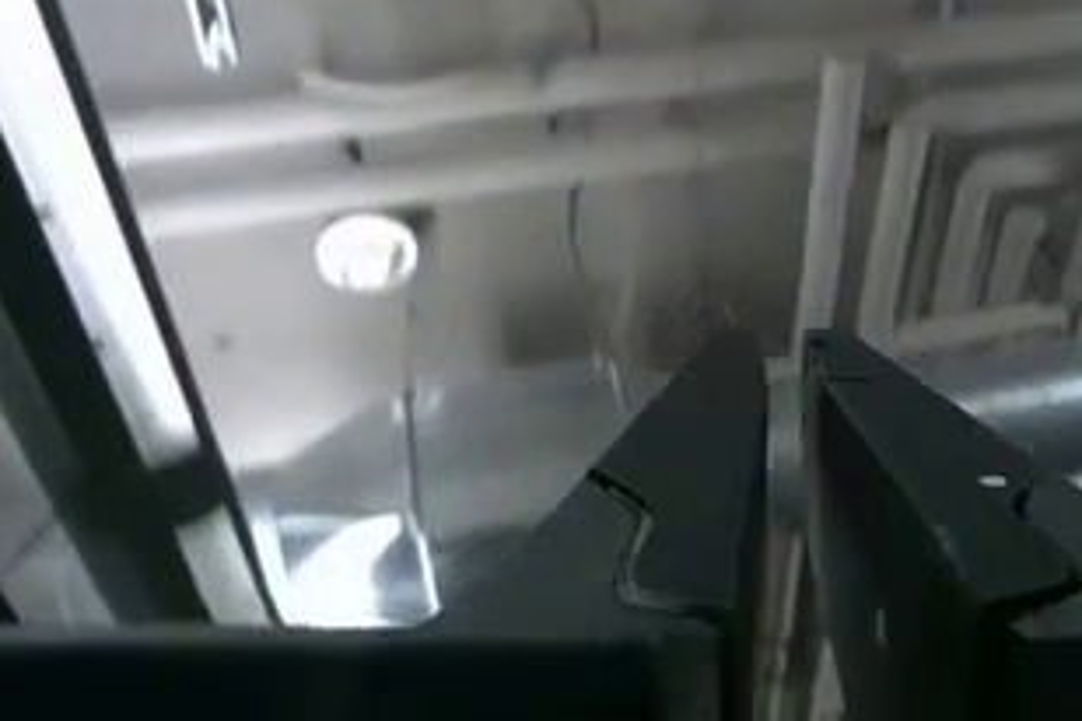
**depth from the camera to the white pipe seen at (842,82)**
About 1395 mm

